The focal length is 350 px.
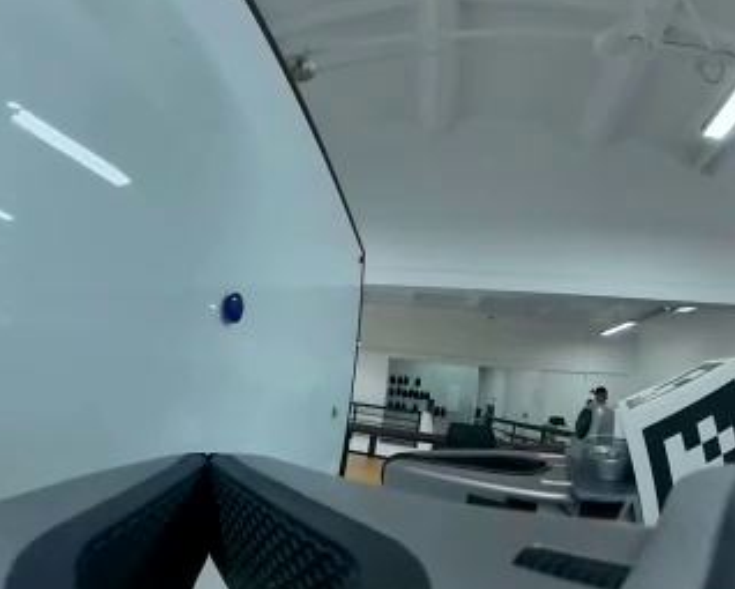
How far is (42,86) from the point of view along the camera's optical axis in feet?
0.391

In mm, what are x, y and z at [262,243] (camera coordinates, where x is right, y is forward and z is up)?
(-125, 413, 63)

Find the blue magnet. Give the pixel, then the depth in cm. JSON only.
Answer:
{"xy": [234, 306], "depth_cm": 34.9}

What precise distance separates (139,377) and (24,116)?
0.652 feet

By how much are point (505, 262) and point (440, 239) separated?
56.7cm

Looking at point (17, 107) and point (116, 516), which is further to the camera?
point (17, 107)

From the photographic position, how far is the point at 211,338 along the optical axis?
31.0 cm

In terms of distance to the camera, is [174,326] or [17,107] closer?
[17,107]

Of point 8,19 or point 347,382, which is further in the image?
point 347,382

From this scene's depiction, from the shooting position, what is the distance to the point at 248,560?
78 millimetres

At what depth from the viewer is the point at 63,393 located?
5.92 inches

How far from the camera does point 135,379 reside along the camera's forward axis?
8.39 inches

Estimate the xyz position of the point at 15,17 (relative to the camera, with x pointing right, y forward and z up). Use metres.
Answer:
(-0.174, 0.091, 0.162)

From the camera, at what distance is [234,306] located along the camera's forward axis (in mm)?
349

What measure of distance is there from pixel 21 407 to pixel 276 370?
359mm

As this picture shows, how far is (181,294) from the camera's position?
265 millimetres

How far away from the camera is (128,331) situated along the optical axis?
0.206 m

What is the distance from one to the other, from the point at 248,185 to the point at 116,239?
205mm
